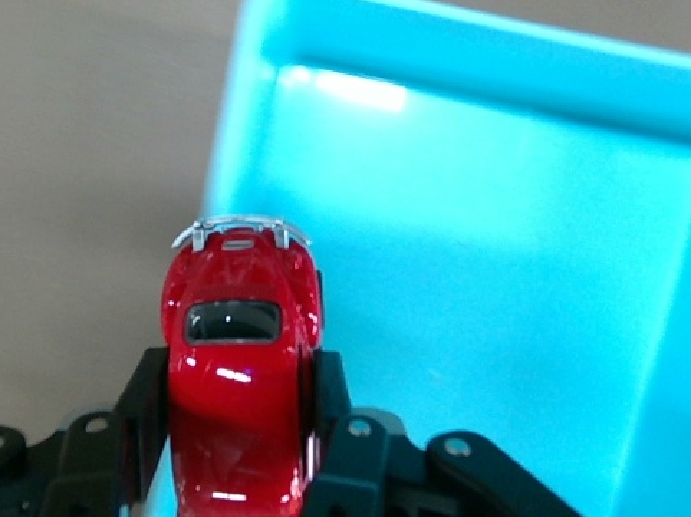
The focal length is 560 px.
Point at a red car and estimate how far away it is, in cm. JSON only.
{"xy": [242, 308], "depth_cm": 13.8}
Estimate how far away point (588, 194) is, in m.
0.28
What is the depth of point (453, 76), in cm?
26.2
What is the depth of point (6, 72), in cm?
28.5
